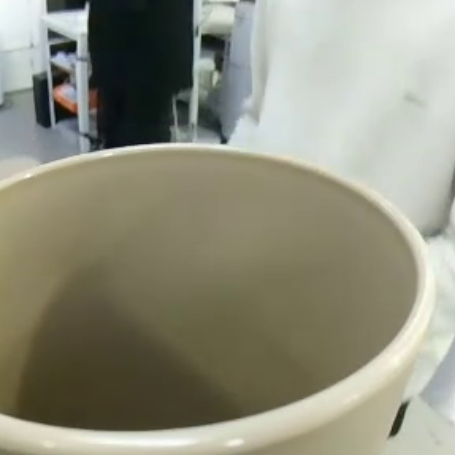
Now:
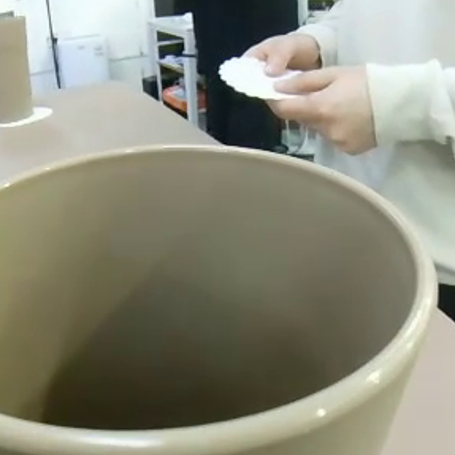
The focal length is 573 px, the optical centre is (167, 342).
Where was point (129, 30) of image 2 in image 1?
[20, 23]
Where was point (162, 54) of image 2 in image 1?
[53, 52]
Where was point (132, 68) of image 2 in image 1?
[22, 61]
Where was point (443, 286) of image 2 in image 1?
hidden
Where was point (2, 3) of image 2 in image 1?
out of view
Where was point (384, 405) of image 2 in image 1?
on the gripper
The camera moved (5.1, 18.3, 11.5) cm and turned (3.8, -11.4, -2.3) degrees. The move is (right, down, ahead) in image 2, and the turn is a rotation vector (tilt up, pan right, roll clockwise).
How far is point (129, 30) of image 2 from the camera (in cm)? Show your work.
Same point in image 1: (20, 23)
Lens distortion: too large to triangulate
Depth by eye ≈ 362.9 cm
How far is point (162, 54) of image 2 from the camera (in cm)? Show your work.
Same point in image 1: (53, 52)
Lens distortion: too large to triangulate
Depth by eye ≈ 307.2 cm
